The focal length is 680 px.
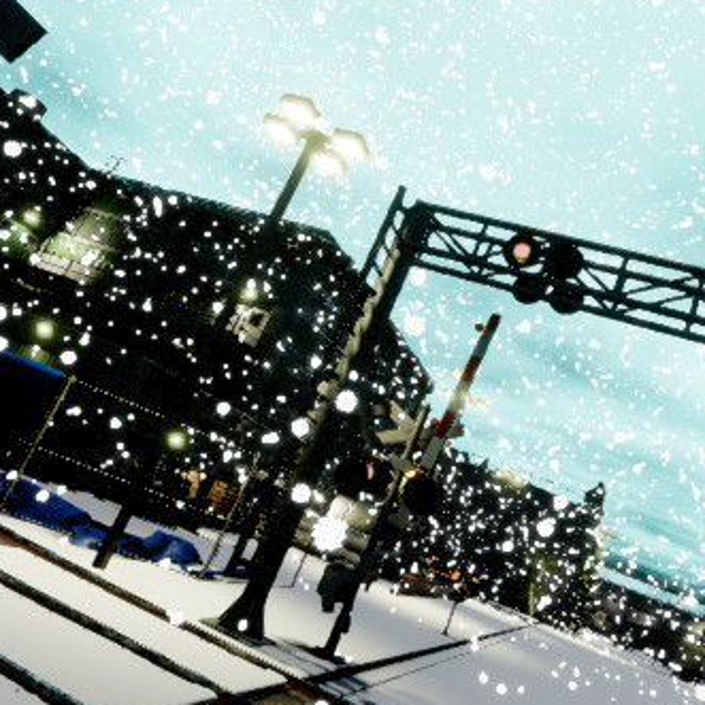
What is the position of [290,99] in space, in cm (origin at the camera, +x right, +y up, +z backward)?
(-118, 522, -1426)

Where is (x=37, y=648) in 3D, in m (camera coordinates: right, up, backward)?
(-3.40, -3.27, -8.04)

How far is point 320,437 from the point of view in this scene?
12.9 metres

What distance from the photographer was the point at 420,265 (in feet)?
46.2

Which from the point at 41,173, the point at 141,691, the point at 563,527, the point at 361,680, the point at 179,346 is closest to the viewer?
the point at 141,691

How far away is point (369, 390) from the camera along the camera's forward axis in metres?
46.1

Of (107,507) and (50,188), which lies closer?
(107,507)

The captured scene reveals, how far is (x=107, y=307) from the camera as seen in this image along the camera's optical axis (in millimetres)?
37400

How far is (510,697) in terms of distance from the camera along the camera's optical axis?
18.1 meters

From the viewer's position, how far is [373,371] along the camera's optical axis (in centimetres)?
4607

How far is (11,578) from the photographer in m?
9.93

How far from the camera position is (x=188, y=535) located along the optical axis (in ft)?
81.2

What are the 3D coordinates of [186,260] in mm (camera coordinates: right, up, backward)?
(-8518, 4834, -37443)

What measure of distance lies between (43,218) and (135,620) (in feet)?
114

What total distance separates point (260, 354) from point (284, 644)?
21.1 m

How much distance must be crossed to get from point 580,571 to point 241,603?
66853mm

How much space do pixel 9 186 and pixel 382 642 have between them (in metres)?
32.0

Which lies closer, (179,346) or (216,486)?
(216,486)

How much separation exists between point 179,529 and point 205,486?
1698mm

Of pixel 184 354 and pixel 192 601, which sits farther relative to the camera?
pixel 184 354

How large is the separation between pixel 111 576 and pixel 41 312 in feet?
86.7

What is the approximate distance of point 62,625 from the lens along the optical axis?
917cm

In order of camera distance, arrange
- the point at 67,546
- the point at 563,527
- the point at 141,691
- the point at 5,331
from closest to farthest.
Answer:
the point at 141,691
the point at 67,546
the point at 5,331
the point at 563,527
